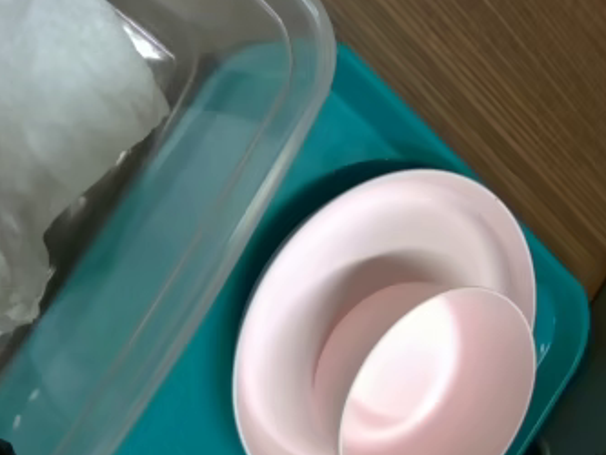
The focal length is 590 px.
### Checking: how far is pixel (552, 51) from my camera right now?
The distance from the camera to pixel (552, 51) is 34.1 centimetres.

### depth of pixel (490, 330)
Pixel (490, 330) is at a depth of 31.6 centimetres.

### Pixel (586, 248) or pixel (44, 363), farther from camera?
As for pixel (586, 248) and pixel (44, 363), the farther away is pixel (586, 248).

